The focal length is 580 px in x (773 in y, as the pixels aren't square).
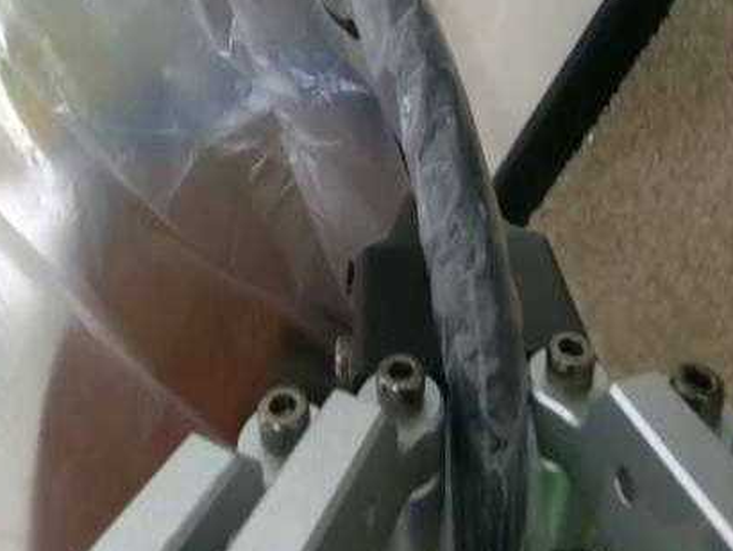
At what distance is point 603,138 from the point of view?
450 millimetres

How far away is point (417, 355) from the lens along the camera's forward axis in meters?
0.095

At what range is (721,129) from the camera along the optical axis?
14.83 inches

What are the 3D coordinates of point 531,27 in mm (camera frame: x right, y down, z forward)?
(121, -135, 411)

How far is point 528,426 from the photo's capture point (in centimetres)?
8.9

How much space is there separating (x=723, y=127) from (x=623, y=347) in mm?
129

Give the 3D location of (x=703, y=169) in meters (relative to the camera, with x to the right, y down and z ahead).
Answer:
(0.228, -0.054, 0.383)

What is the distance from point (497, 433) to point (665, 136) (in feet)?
1.273

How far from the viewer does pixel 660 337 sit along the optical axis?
0.387m

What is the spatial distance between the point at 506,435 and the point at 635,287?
0.365 metres

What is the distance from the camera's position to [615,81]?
44.3cm

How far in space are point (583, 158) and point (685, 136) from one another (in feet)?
0.268

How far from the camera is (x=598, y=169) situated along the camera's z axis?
0.451m

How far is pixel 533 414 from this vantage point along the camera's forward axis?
0.091 m
